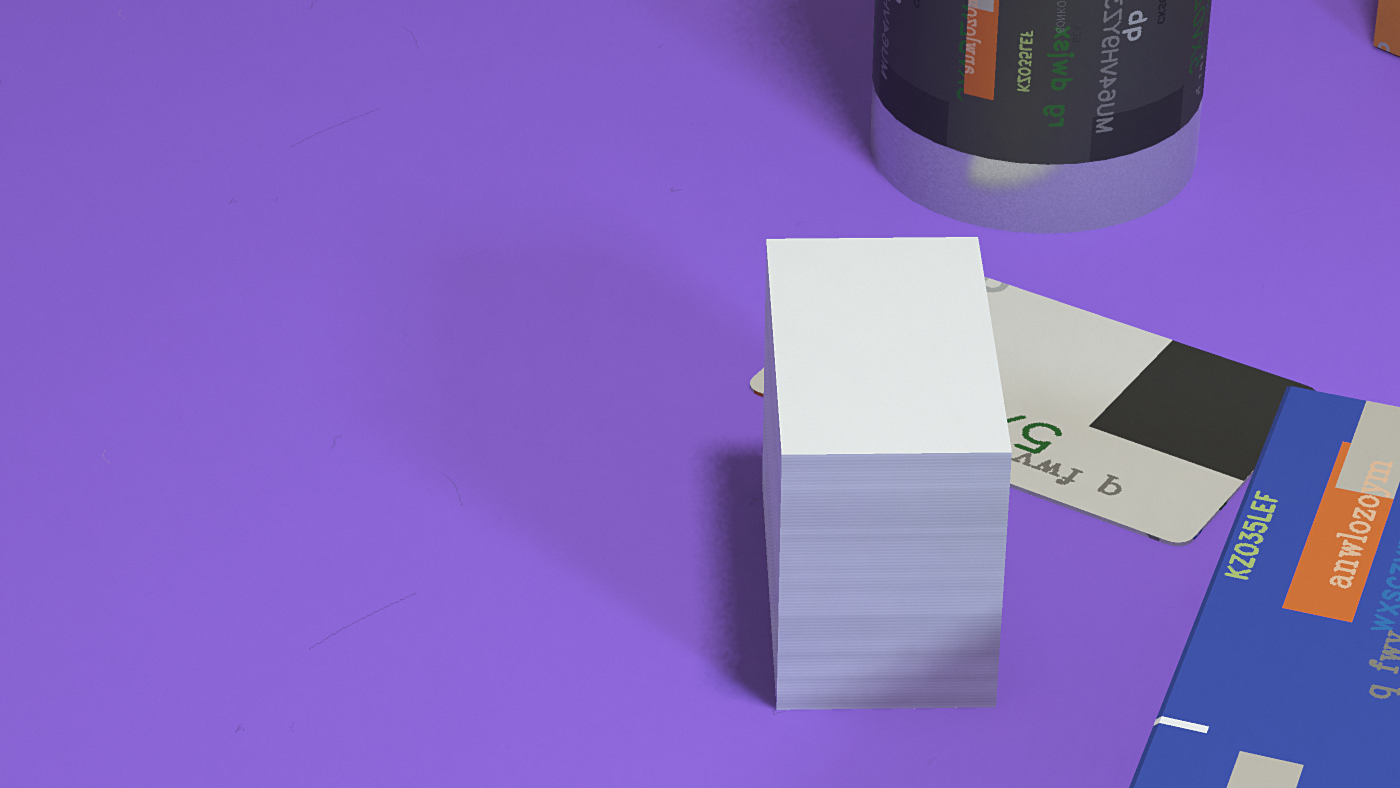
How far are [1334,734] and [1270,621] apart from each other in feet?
0.085

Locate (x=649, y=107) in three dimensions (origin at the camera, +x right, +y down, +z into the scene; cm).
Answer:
(-1.0, -5.6, 74.4)

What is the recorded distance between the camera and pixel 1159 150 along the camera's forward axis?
706 mm

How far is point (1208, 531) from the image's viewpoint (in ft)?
2.067

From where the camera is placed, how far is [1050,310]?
0.683 m

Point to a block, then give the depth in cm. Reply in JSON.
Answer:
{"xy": [883, 474], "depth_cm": 56.6}

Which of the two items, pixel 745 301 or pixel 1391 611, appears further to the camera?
pixel 745 301

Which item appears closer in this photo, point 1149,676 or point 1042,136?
point 1149,676

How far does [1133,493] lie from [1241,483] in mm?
19

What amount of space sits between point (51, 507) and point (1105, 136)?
0.670ft

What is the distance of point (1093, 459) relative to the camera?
64.5 centimetres

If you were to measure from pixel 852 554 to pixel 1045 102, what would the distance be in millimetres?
145

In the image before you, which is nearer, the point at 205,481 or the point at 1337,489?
the point at 1337,489

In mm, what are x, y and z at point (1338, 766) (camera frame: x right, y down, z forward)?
(88, 51, 520)

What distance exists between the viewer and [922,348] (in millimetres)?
587

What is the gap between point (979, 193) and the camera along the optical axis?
70.4 cm

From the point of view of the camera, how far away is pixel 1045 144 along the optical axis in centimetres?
69.5

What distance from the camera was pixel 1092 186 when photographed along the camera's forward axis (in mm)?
702
